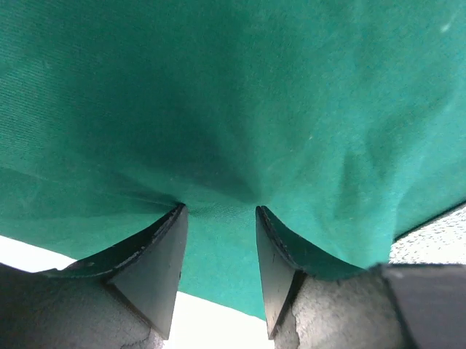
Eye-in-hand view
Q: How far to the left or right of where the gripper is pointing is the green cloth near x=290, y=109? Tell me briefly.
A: Looks like 29 millimetres to the right.
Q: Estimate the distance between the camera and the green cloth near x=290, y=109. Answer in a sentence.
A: The green cloth near x=290, y=109 sits about 114 millimetres away.
